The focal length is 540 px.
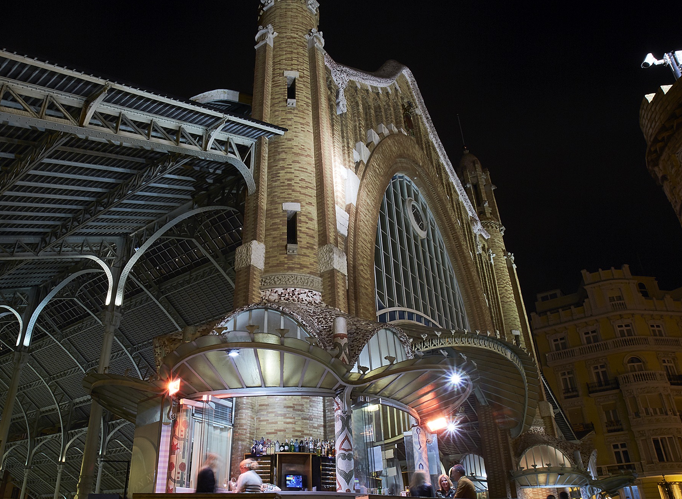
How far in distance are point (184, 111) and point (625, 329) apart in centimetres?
3649

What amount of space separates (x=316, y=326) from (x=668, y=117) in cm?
872

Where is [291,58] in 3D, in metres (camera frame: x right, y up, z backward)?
(-1.95, 7.32, -20.87)

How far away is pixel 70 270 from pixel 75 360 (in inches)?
431

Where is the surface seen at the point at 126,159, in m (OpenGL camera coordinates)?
(-7.56, 3.16, -18.50)

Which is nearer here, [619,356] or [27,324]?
[27,324]

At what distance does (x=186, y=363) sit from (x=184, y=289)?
1814cm

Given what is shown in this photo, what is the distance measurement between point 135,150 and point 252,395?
10069 mm

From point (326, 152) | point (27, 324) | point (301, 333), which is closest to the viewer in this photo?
point (301, 333)

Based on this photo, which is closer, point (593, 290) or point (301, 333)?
point (301, 333)

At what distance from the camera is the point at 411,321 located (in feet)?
64.4

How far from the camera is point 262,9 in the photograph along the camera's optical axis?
22.5 meters

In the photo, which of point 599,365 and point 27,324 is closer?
point 27,324

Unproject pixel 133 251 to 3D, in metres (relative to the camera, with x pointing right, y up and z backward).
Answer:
(-9.38, -0.07, -23.70)

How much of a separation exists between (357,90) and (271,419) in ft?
56.8

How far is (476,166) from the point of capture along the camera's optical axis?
43467 millimetres

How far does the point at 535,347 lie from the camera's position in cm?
4341

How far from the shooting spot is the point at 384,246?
22.6m

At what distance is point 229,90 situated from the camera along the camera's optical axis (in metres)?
23.3

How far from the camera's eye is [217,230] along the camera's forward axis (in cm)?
2599

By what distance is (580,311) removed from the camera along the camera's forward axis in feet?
143

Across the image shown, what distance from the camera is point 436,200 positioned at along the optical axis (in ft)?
97.0

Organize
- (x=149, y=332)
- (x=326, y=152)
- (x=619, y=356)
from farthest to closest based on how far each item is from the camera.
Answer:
(x=619, y=356) → (x=149, y=332) → (x=326, y=152)
